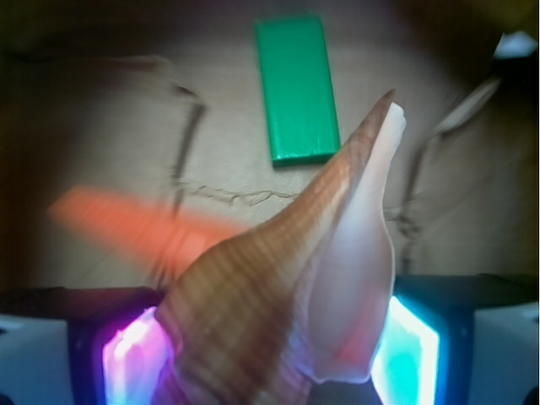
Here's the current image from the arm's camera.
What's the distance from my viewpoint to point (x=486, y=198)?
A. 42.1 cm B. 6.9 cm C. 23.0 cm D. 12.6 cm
D. 12.6 cm
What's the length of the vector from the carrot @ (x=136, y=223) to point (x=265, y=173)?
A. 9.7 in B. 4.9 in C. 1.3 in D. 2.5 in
D. 2.5 in
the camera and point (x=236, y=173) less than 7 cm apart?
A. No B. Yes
A. No
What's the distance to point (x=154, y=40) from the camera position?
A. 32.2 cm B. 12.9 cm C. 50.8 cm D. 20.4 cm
B. 12.9 cm
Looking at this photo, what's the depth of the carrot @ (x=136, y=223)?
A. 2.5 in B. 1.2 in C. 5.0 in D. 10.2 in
C. 5.0 in
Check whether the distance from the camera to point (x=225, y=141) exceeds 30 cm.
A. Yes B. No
B. No
